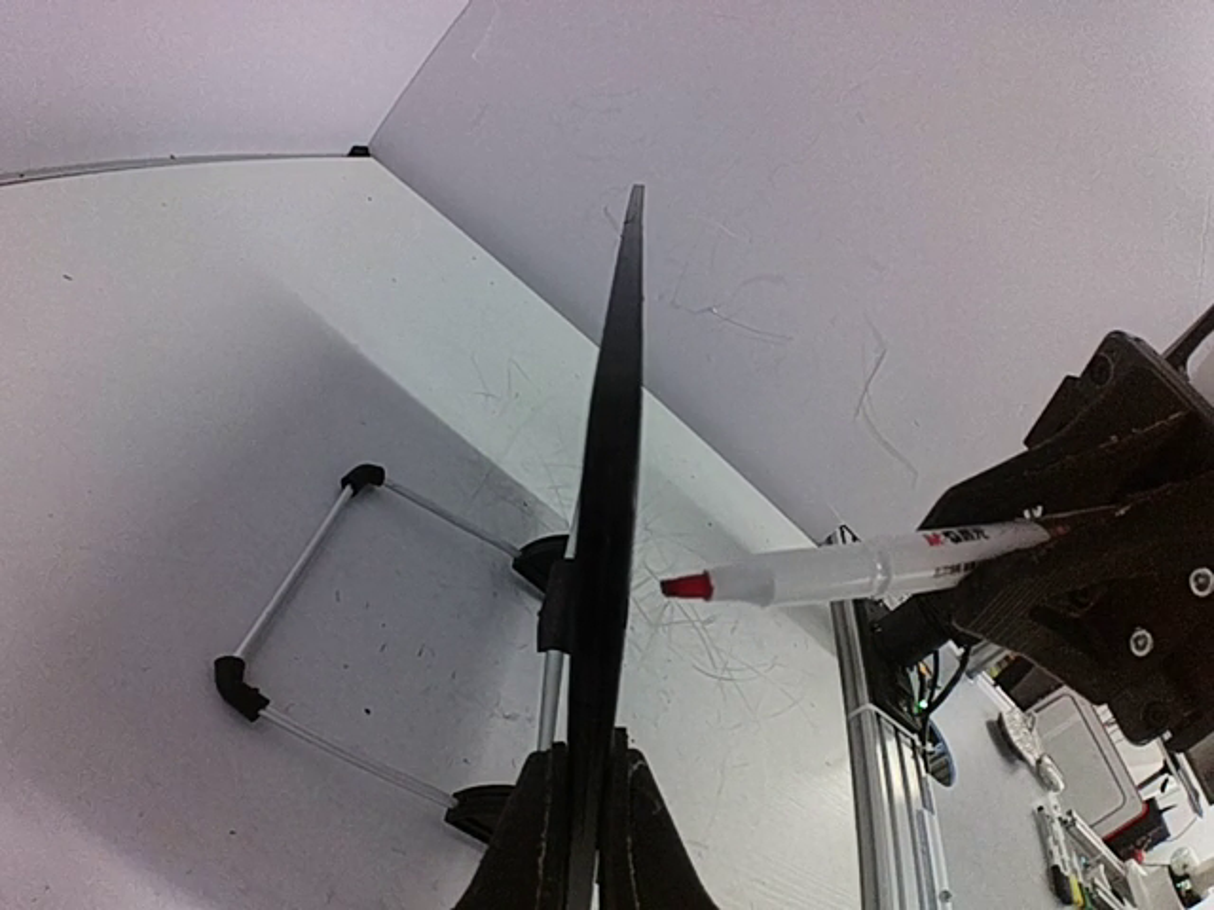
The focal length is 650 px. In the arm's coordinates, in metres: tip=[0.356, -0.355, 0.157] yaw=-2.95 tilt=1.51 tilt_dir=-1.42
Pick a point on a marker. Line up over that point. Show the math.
Marker: pixel (924, 560)
Going straight down, the gripper lands: below the picture
Gap right in the picture ≈ 0.024 m
Gap up in the picture ≈ 0.015 m
Picture right, in the arm's axes = (cos(yaw), sin(yaw)) = (cos(-2.95), sin(-2.95)) = (-0.982, -0.190)
Picture up, in the arm's axes = (-sin(yaw), cos(yaw)) = (0.190, -0.982)
Move = gap right * picture right + gap up * picture up = 0.024 * (-0.982, -0.190) + 0.015 * (0.190, -0.982) = (-0.021, -0.019) m
New position = tip + move = (0.356, -0.355) + (-0.021, -0.019) = (0.335, -0.374) m
Distance to move = sqrt((-0.021)^2 + (-0.019)^2) = 0.028 m
Lined up before the move (within 0.02 m)? 0.028 >= 0.02, so no
